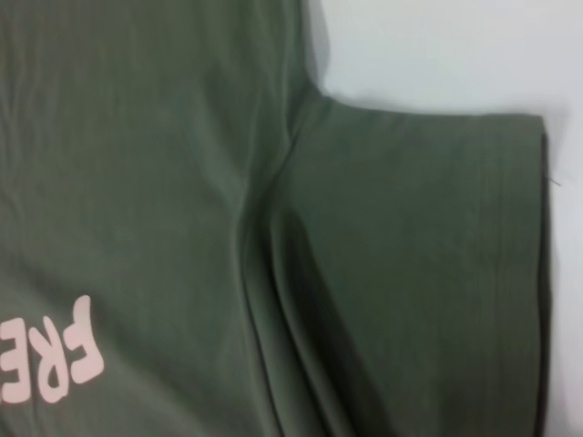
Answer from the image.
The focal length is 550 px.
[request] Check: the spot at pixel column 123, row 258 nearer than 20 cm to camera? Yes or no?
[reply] No
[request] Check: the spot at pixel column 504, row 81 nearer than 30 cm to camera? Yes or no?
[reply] Yes
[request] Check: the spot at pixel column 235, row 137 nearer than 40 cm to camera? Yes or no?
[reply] Yes
